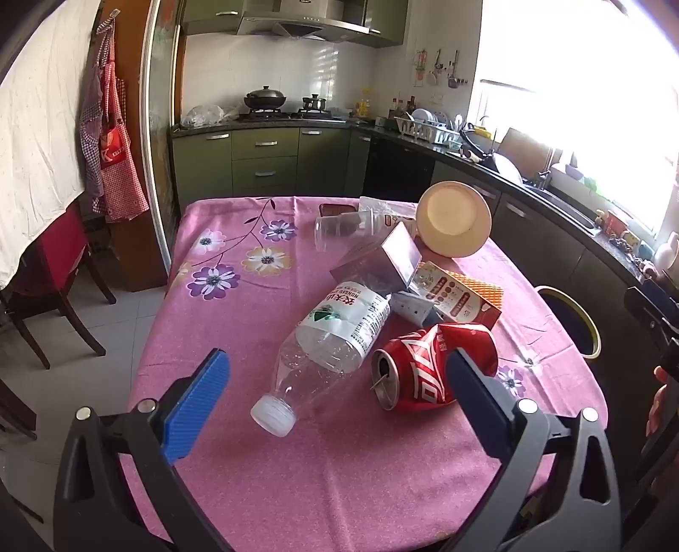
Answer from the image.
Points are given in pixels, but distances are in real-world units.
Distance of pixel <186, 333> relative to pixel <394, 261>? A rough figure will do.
0.2 metres.

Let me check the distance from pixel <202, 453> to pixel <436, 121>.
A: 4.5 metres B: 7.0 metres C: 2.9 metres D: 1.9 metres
D

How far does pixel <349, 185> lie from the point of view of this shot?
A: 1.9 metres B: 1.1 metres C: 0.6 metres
A

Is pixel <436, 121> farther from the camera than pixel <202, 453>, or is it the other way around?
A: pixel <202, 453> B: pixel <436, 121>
B

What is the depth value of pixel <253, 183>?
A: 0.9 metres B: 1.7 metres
B

